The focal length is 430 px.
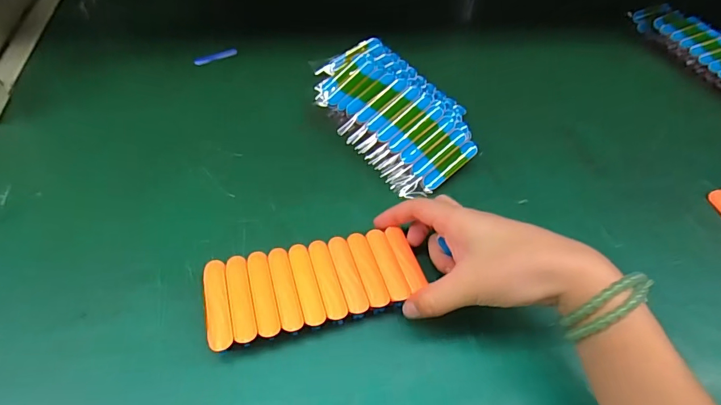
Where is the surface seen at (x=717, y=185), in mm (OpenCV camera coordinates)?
(343, -16, 412)

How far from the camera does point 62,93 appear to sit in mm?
460

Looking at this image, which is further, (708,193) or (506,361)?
(708,193)

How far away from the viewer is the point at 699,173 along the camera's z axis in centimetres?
41.9

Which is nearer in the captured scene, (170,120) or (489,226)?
(489,226)

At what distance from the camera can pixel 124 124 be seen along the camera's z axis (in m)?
0.436

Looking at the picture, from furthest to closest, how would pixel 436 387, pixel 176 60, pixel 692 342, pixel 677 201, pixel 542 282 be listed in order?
pixel 176 60
pixel 677 201
pixel 692 342
pixel 436 387
pixel 542 282

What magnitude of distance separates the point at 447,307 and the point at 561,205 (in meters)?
0.184

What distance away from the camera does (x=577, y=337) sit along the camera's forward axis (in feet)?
0.818

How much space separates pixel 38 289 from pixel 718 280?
20.97 inches

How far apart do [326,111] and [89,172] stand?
0.746 ft

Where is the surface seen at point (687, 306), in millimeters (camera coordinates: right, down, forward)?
(254, 81, 334)

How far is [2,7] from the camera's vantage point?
20.99 inches

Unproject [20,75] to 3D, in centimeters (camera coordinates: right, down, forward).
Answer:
(-37.2, -13.9, 46.9)

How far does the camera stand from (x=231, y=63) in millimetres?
501

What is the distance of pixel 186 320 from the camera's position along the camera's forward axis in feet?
1.004

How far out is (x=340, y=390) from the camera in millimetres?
284

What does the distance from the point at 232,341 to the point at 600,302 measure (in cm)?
22.2

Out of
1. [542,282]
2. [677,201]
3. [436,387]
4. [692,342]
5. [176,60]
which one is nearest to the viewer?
[542,282]

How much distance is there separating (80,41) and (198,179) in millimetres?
281

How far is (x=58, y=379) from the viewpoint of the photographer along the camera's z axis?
279 mm

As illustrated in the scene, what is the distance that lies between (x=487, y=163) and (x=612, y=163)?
121mm

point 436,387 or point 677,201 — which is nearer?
point 436,387
